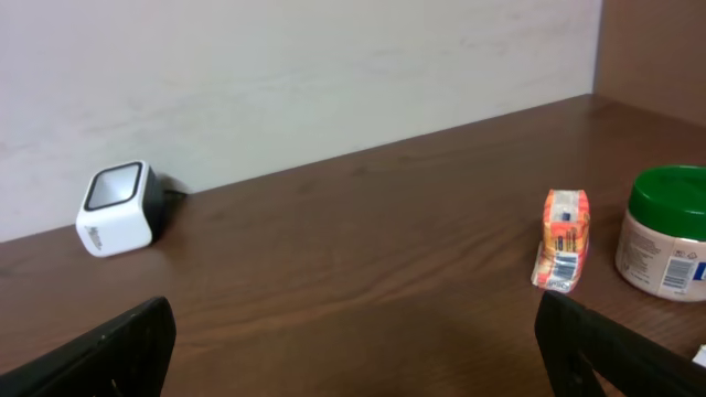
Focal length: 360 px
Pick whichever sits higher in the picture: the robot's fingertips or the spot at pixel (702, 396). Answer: the robot's fingertips
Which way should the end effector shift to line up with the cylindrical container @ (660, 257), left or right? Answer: right
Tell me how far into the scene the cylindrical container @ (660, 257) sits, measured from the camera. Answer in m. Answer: 0.260
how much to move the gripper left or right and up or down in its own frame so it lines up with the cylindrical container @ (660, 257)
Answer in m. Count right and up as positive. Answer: (0.227, -0.077)
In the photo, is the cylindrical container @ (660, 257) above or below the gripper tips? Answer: above
